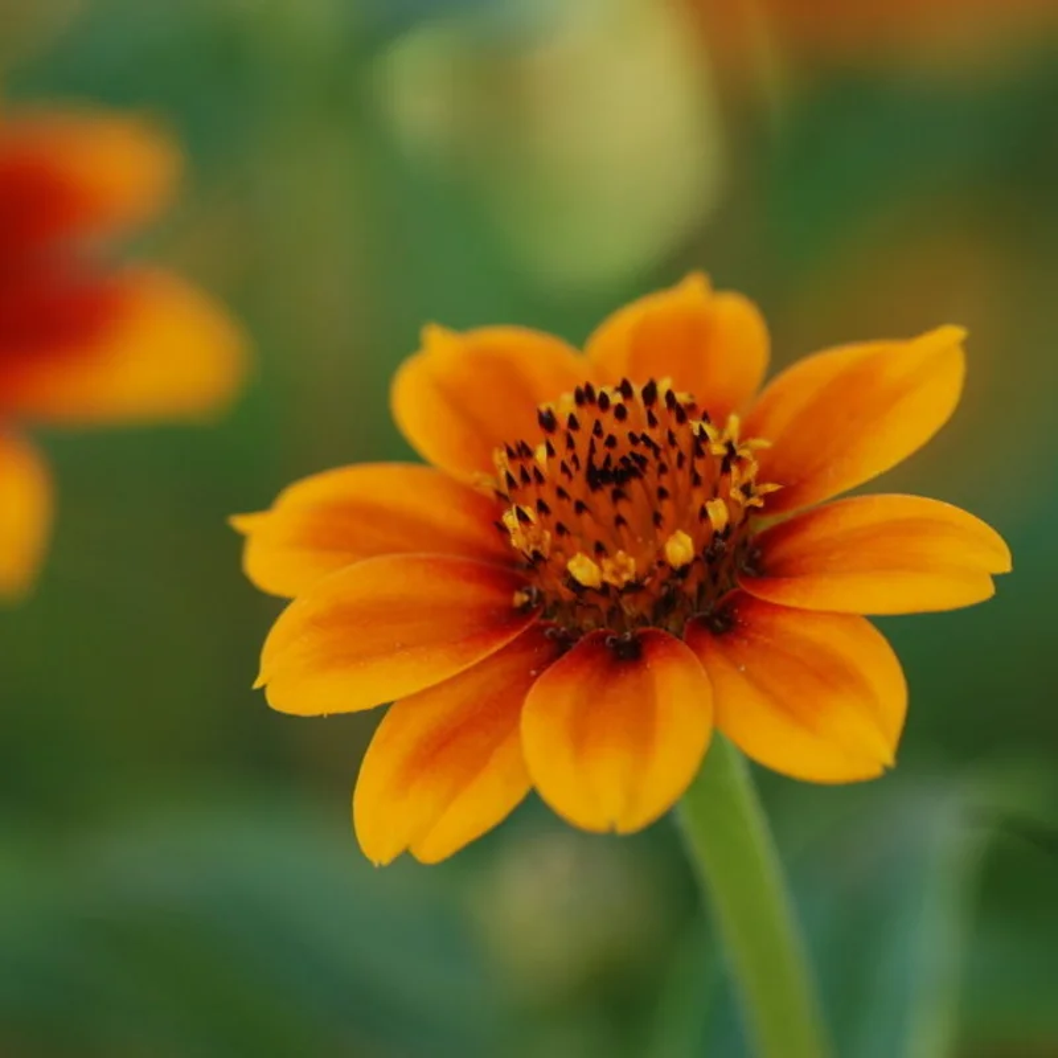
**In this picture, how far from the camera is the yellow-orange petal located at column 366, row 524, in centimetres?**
14.1 cm

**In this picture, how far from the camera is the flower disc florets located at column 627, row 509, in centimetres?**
13.9 cm

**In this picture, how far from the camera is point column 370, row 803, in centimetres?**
12.5 cm

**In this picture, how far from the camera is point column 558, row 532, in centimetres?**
13.9 cm

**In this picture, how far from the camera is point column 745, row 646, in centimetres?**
13.0 cm

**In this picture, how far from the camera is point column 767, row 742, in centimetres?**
12.2 cm

